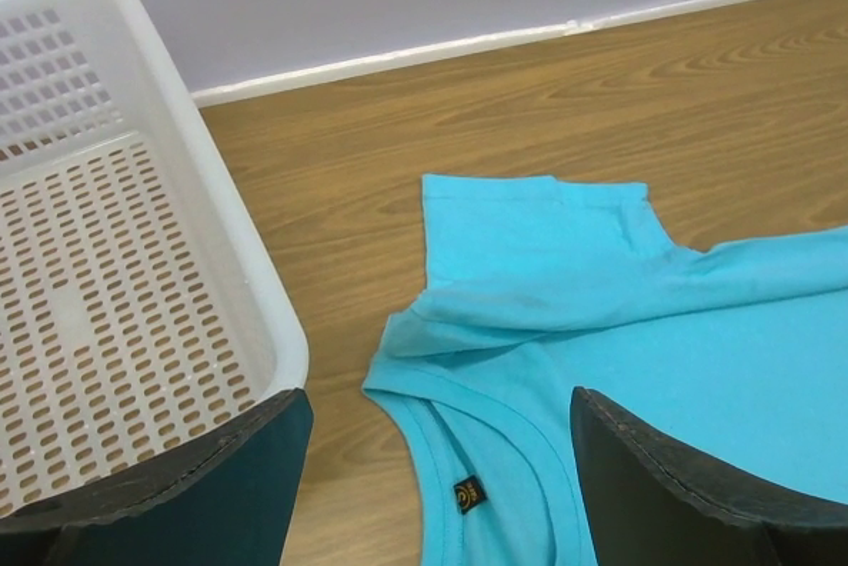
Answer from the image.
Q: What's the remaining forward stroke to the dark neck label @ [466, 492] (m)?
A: 0.051
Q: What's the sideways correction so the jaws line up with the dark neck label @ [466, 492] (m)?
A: 0.009 right
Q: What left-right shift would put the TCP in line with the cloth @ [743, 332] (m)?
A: 0.192 right
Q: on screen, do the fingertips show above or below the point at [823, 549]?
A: above
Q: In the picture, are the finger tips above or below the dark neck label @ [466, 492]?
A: above
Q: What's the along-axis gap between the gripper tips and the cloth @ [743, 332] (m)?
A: 0.152
